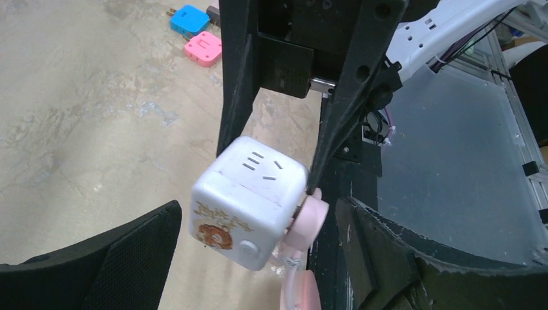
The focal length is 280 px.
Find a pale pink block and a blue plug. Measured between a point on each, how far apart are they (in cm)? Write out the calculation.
Pale pink block: pixel (204, 46), depth ≈ 49.4 cm
Blue plug: pixel (189, 20), depth ≈ 51.0 cm
Difference in the image plane ≈ 6.4 cm
Depth difference = 51.0 - 49.4 = 1.6 cm
Straight-line distance = sqrt(difference in the image plane^2 + depth difference^2) = sqrt(6.4^2 + 1.6^2) = 6.6 cm
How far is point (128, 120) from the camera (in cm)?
40.4
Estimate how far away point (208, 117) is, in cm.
44.9
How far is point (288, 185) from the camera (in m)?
0.161
